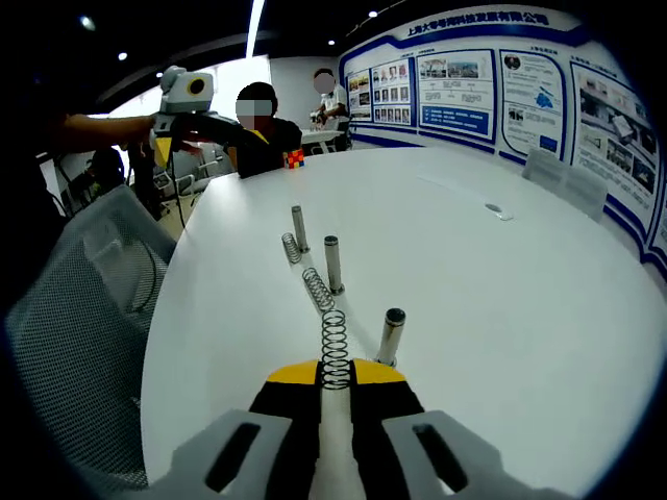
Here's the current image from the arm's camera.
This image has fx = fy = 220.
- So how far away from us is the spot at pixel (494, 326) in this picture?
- The spot at pixel (494, 326) sits about 0.16 metres away.
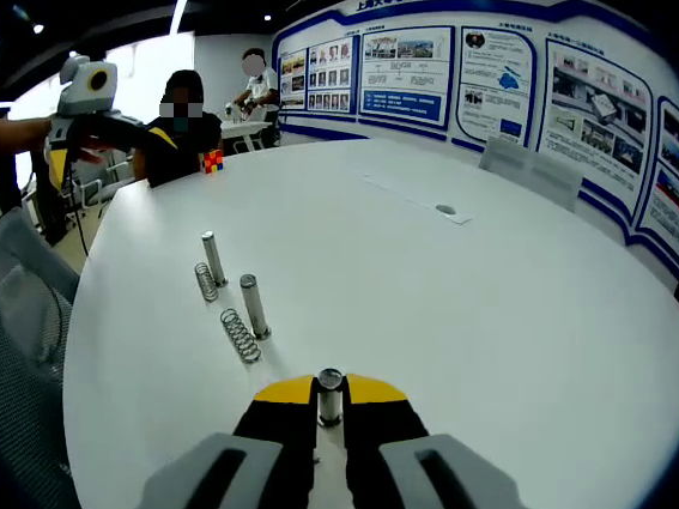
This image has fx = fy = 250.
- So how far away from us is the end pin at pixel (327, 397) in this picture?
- The end pin at pixel (327, 397) sits about 0.11 metres away.
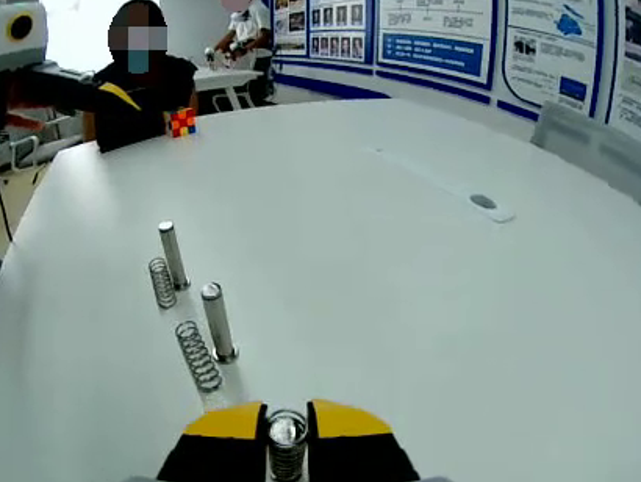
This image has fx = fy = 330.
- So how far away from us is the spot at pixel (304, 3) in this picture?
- The spot at pixel (304, 3) sits about 3.15 metres away.
